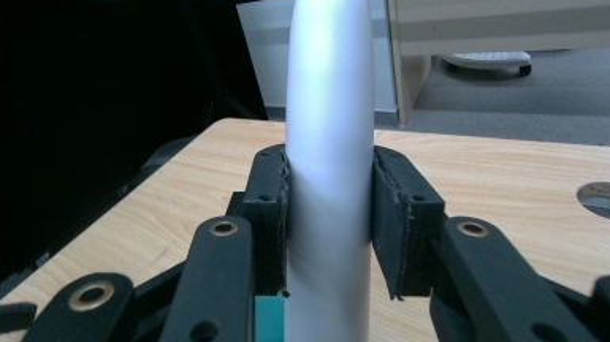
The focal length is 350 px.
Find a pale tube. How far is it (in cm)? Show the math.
Location: (331, 95)
Endpoints: (287, 151), (372, 152)
Apparent span = √((372 - 287)² + (152 - 151)²) = 85 px
Real span ≈ 2.3 cm
Distance = focal length × real span / apparent span = 350 × 2.3 / 85 = 9.5 cm
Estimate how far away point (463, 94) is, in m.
1.597
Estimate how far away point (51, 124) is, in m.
0.990
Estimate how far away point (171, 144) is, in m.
1.370
